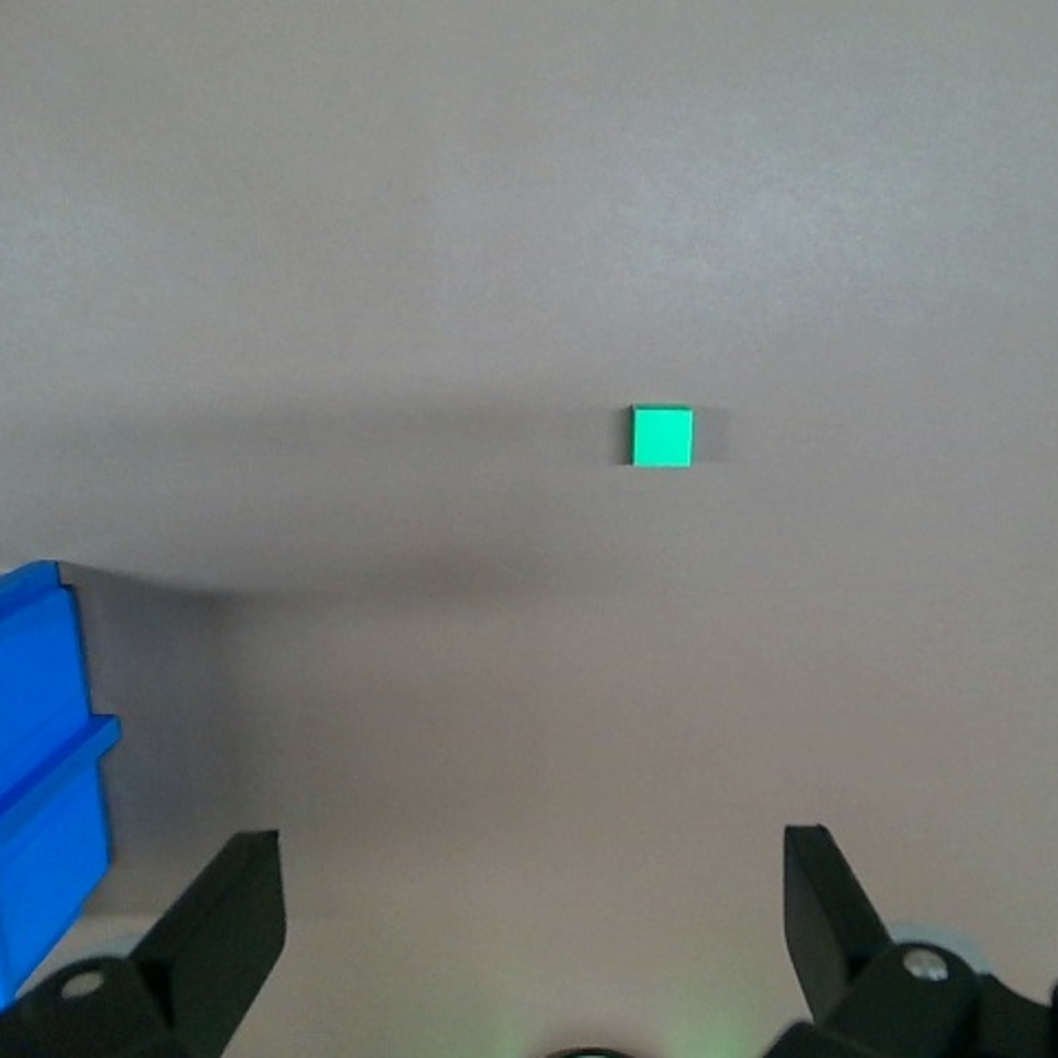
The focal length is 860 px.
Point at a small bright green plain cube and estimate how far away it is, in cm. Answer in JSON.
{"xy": [662, 441], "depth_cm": 52.3}
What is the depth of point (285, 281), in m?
0.526
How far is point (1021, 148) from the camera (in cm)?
50.1
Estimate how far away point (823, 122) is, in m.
0.499
